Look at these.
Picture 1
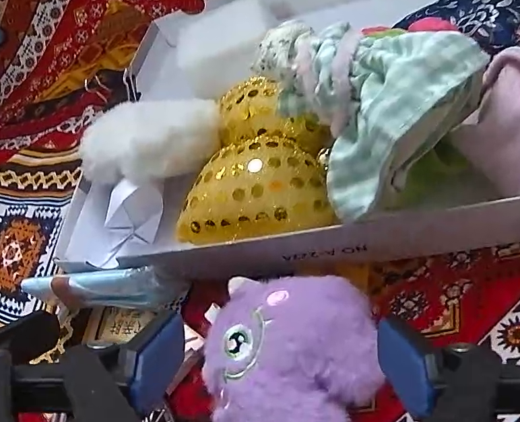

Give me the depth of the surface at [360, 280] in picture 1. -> ~21.3 cm
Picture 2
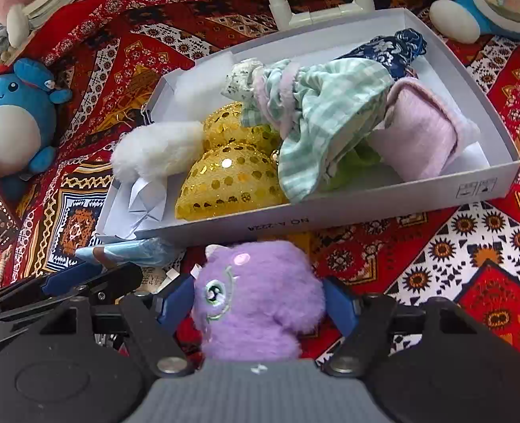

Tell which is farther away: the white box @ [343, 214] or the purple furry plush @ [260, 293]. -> The white box
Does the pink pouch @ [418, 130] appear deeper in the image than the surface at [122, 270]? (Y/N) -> N
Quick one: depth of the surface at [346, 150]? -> ~13.6 cm
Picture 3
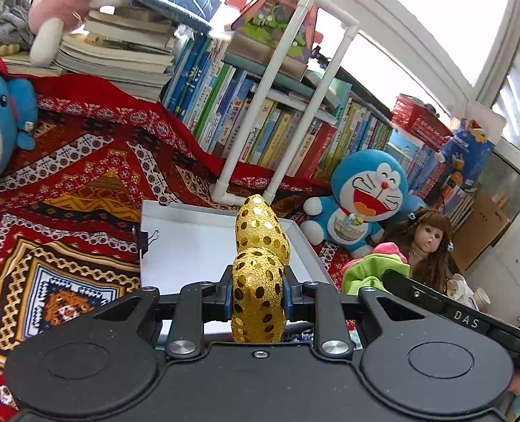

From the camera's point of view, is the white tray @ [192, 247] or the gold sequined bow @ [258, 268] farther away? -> The white tray
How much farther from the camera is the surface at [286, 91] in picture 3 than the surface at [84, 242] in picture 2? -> 20.5 cm
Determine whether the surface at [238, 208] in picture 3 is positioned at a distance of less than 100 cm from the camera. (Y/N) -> Y
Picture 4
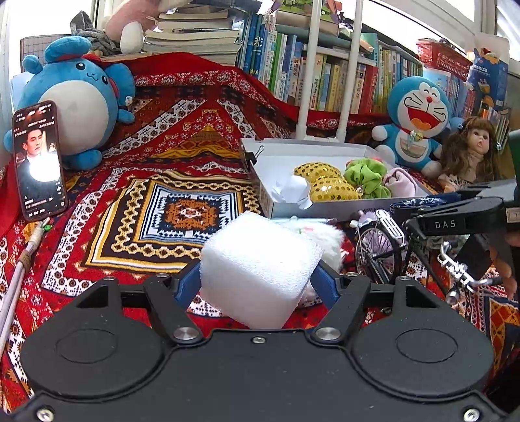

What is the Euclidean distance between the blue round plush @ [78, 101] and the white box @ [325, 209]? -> ~39.6 cm
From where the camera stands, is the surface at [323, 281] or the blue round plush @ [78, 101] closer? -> The surface at [323, 281]
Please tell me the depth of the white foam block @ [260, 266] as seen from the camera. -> ~11.7 cm
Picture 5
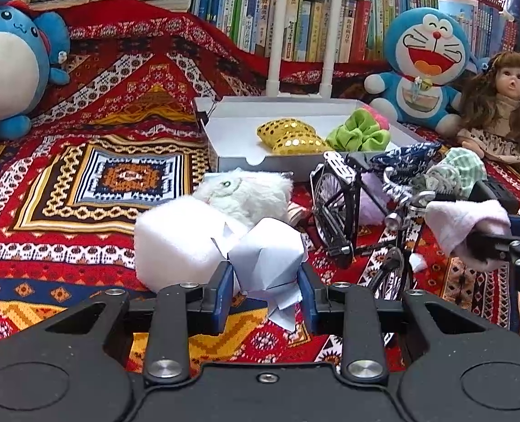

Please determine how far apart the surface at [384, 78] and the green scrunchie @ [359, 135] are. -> ~28.0 cm
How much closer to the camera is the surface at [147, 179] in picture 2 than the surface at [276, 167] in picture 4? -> 20.6 cm
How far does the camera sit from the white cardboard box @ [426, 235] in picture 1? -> ~19.3 cm
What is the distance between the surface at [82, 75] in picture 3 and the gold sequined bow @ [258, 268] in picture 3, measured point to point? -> ~36.6 cm
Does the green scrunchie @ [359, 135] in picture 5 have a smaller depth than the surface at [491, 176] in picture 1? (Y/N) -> N
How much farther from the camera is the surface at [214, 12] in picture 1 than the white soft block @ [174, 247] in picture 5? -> 11.9 cm
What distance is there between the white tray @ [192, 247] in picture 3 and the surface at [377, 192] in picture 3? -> ~35.9 cm
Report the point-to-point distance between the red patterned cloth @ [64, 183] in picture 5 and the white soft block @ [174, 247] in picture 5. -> ~21.2 cm
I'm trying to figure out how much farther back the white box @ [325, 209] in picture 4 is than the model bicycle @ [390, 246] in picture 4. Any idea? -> ~9.5 cm
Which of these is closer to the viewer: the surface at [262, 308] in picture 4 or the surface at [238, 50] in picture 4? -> The surface at [262, 308] in picture 4
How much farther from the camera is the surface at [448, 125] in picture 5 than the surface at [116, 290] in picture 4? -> 48.6 cm
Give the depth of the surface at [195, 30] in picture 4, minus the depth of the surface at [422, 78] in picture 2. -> 17.1 cm
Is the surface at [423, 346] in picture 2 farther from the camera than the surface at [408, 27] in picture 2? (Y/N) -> N
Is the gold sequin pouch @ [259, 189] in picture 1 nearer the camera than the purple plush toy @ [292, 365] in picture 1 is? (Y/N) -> N
